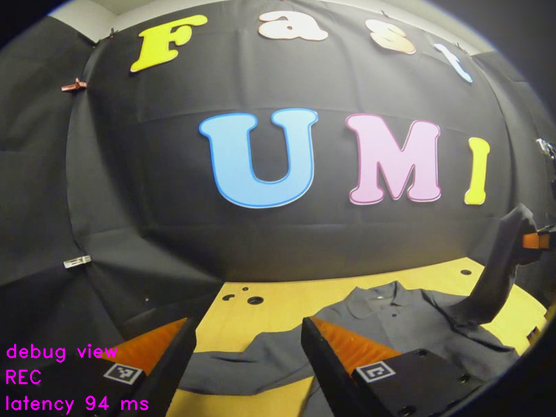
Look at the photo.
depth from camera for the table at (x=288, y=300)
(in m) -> 0.639m
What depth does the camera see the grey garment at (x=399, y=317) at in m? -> 0.476m
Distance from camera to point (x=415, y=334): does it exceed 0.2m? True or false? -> true
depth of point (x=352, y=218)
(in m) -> 0.669m
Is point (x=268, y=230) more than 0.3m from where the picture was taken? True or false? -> true
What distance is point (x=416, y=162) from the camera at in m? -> 0.607m
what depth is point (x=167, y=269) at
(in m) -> 0.649m
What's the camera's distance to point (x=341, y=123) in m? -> 0.591m
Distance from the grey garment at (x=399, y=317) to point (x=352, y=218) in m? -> 0.375m
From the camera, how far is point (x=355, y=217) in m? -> 0.669m
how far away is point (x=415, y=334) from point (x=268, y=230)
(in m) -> 0.555m
